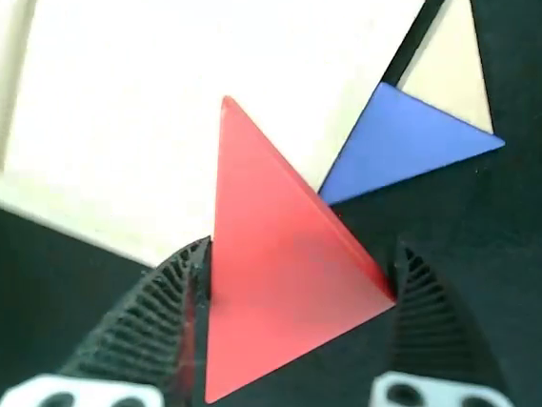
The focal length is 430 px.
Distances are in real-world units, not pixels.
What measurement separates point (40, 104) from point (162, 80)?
0.04m

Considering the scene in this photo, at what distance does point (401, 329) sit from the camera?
0.09 metres

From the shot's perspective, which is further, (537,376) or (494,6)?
(537,376)

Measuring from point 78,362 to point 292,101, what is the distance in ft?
0.34

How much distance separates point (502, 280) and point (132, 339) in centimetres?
14.9

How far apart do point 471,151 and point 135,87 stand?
0.379ft

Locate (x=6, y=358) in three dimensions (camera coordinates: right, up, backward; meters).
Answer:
(-0.124, -0.073, -0.206)

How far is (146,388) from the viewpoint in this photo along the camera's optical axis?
7.8cm

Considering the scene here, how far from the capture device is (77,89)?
0.490 ft

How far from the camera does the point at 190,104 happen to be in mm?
151

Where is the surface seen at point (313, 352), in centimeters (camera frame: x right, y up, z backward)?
(1.9, -6.7, -19.8)

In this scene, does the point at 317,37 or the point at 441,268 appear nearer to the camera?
the point at 317,37

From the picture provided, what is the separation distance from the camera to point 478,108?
0.14 m

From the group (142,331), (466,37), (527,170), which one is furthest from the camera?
(527,170)

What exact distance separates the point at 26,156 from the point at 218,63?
0.08 m

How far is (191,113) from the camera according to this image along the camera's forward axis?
0.15 metres

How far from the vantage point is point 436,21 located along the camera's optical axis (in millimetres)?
132

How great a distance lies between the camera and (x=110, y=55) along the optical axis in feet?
0.47

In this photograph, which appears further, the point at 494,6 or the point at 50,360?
the point at 50,360

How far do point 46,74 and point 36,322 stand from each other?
0.11 meters

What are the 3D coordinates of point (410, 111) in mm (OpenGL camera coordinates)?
(45, 30, -140)

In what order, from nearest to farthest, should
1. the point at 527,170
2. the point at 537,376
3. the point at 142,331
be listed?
the point at 142,331
the point at 527,170
the point at 537,376

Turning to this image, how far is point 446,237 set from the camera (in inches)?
6.63
